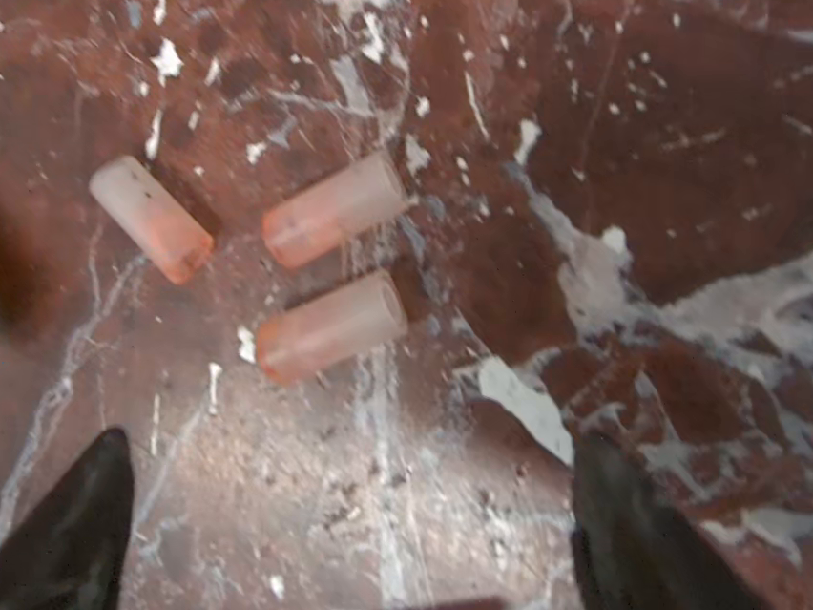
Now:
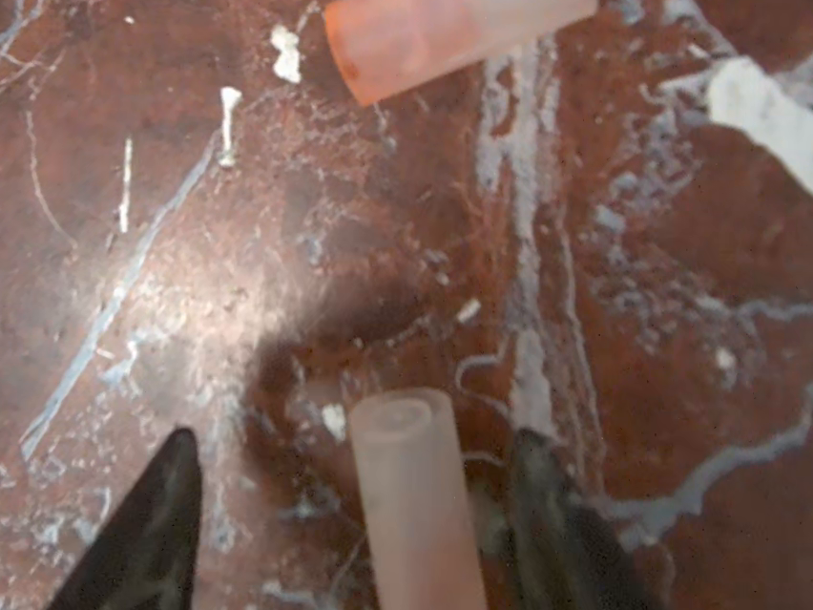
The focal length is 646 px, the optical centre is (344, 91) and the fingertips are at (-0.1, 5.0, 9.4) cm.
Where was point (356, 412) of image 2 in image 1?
[290, 583]
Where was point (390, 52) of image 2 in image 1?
[293, 360]
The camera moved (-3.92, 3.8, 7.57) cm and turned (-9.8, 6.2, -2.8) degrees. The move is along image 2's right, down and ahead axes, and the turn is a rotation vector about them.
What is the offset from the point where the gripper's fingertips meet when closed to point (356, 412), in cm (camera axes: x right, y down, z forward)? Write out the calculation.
Same point in image 1: (290, 583)
Lens distortion: small
Without the rotation = (290, 583) rotated by (9.8, -6.2, 2.8) degrees = (208, 429)
Parallax in x = 208 - 356 = -148 px
Pixels from centre = 208 - 344 = -136 px
Depth = (focal length * move right - pixels from centre * move ahead) / parallax = (646 * (-3.92) - (-136) * 7.57) / (-148) = (-2532.32 - (-1029.52)) / (-148) = -1502.8 / (-148) = 10.2 cm
Right of the camera: about 0.2 cm
Down from the camera: about 4.7 cm
Offset = (right, down, depth) - fingertips = (0.2, 4.7, 10.2) - (-0.1, 5.0, 9.4) = (0.3, -0.3, 0.8) cm
Would closing now pinch that exact spot? maybe
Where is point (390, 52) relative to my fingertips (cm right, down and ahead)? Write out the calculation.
Same point in image 1: (293, 360)
Lens distortion: small, but non-square pixels can throw off triangulation
Depth by eye: about 8.9 cm
Right of the camera = (x - centre x) * depth / focal length = (390 - 344) * 8.9 / 646 = 0.6 cm
Down from the camera = (y - centre y) * depth / focal length = (52 - 91) * 8.9 / 646 = -0.5 cm
Offset = (right, down, depth) - fingertips = (0.6, -0.5, 8.9) - (-0.1, 5.0, 9.4) = (0.7, -5.5, -0.5) cm
Would closing now pinch that exact spot? no
